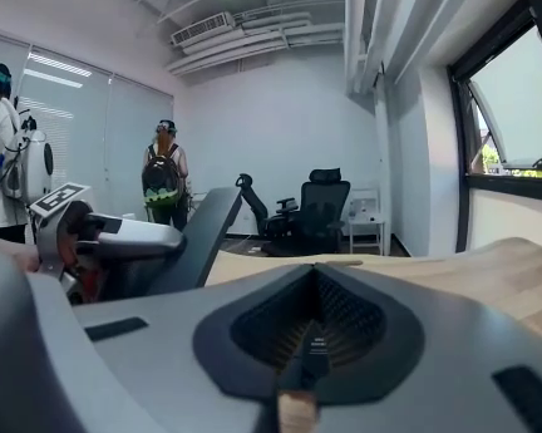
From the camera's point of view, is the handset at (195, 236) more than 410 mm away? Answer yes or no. No
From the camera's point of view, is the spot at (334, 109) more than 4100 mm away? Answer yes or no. No
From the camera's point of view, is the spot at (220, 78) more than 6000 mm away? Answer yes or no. No
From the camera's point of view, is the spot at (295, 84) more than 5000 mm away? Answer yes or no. No
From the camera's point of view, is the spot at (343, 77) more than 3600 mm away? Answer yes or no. No
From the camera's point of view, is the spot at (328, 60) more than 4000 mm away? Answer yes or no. No
